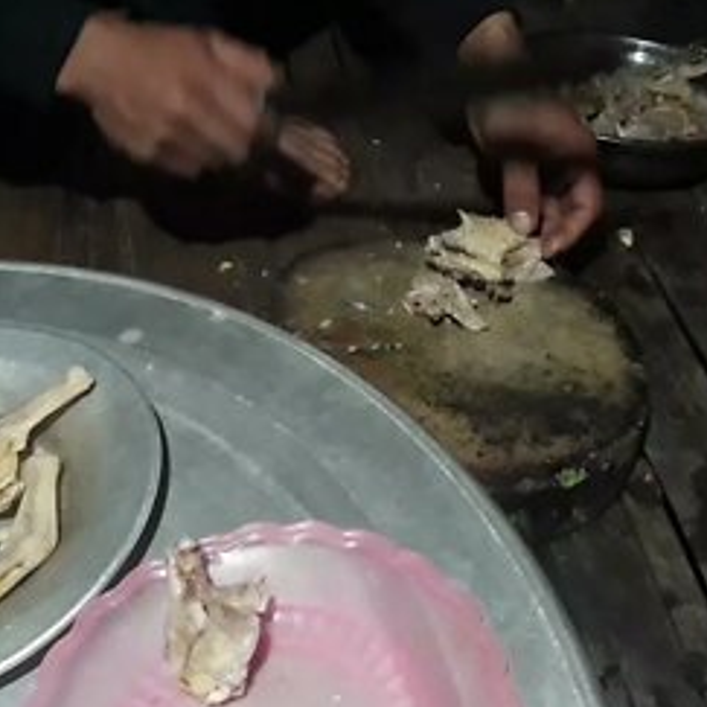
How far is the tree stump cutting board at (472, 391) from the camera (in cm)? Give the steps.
Endpoints: (308, 255), (604, 510)
Physical size ≈ 35.0 cm
Apparent size = √((604 − 308)² + (510 − 255)²) = 391 px
Focal length ≈ 1390 px
Distance from the camera = focal length × physical size ÷ apparent size = 1390 × 35.0 ÷ 391 = 124.4 cm
